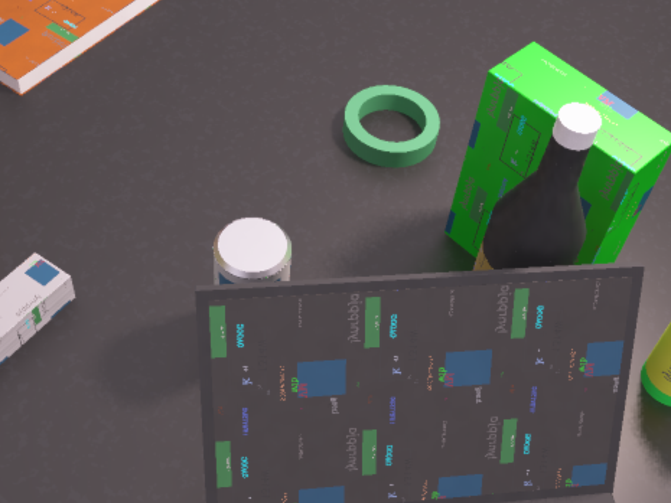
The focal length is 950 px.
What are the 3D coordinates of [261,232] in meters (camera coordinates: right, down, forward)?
(-0.063, -0.016, 0.811)

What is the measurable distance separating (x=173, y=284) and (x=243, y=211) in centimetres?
11.5

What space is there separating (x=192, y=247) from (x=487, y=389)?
0.347m

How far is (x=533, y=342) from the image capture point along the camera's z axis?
2.432 ft

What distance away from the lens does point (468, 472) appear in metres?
0.778

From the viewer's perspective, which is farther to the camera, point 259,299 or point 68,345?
point 68,345

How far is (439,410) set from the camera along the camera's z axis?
2.466ft

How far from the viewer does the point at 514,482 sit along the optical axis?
789 millimetres

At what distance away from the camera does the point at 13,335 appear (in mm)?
843

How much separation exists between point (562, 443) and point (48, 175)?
1.897ft

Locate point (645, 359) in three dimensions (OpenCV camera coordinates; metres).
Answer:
(0.296, 0.103, 0.911)

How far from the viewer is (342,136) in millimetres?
1064

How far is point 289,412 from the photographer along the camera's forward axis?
73.2 centimetres

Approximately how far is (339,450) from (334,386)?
5.8 cm

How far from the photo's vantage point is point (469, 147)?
0.887 metres
